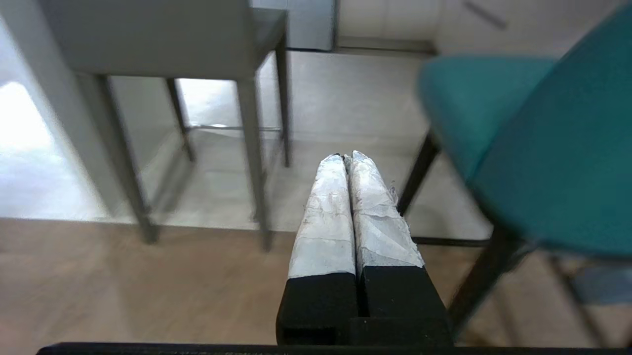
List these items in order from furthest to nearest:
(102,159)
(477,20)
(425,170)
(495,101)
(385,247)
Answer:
(477,20) → (102,159) → (425,170) → (495,101) → (385,247)

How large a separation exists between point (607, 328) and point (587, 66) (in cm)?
96.7

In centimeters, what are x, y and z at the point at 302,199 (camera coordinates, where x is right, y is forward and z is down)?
(-6.3, 116.4, 6.9)

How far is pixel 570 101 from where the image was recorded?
243 millimetres

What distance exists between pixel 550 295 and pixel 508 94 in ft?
2.54

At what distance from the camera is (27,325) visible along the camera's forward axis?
774 millimetres

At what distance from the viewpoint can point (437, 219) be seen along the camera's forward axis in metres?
1.12

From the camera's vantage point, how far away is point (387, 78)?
2049mm

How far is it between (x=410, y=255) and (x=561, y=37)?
137.2 cm

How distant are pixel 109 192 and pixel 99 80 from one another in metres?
0.51

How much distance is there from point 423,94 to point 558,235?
0.999ft

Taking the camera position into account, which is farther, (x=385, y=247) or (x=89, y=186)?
(x=89, y=186)

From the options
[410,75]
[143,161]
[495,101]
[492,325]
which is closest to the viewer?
[495,101]

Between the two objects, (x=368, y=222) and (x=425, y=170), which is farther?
(x=425, y=170)

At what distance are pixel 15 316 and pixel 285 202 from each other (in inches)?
30.77

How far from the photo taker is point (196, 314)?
815 mm

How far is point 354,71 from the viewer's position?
2.11 metres

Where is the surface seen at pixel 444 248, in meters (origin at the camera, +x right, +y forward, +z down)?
(0.398, 1.022, 0.217)

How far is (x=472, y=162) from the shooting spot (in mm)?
363

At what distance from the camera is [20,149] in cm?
130.1

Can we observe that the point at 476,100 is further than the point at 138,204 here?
No

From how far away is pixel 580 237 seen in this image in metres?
0.30

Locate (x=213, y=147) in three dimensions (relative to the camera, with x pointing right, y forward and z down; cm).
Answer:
(-46.1, 137.8, -14.4)
